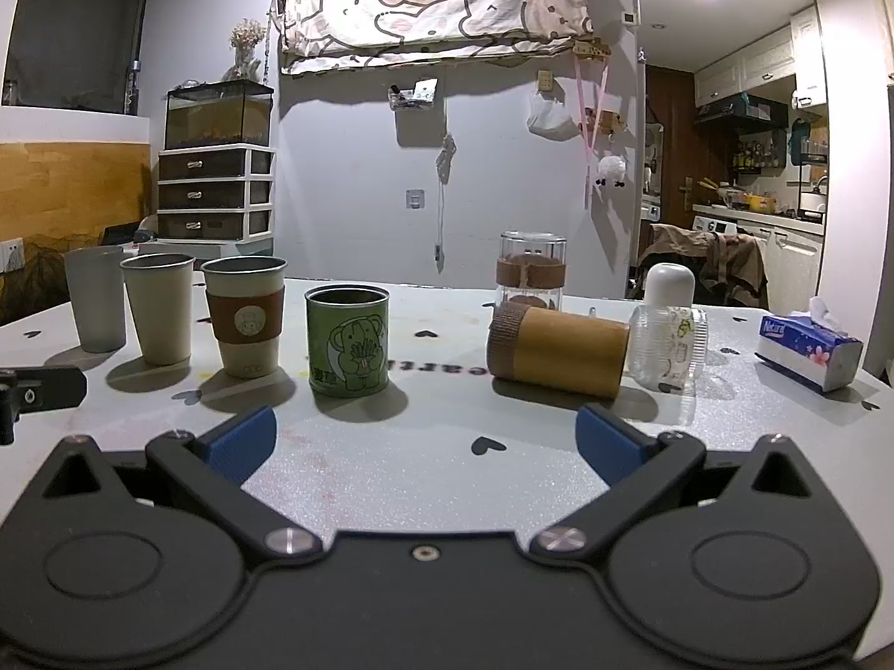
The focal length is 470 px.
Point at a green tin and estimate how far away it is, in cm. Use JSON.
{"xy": [346, 340], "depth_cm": 36.8}
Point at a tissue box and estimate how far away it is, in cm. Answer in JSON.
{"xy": [810, 353], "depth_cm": 36.6}
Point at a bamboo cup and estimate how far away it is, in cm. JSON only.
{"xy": [557, 350], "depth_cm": 37.5}
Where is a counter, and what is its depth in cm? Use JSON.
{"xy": [420, 484], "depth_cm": 26.7}
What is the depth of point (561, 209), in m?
1.291
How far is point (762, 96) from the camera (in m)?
2.162
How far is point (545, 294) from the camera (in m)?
0.460
